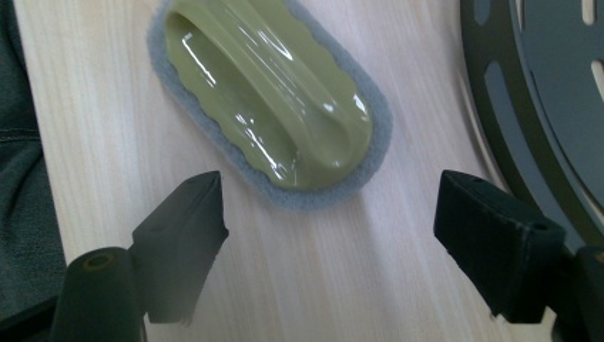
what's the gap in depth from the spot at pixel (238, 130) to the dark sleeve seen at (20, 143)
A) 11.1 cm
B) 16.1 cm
A) 11.1 cm
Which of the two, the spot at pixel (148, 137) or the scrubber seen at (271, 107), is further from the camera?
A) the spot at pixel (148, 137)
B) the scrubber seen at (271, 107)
A) the spot at pixel (148, 137)
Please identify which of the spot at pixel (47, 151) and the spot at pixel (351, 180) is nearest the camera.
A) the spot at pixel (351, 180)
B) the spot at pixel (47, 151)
A) the spot at pixel (351, 180)
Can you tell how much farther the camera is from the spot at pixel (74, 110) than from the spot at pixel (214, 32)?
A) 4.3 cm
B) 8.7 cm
A) 4.3 cm
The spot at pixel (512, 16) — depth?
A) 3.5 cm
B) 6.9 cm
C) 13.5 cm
C) 13.5 cm
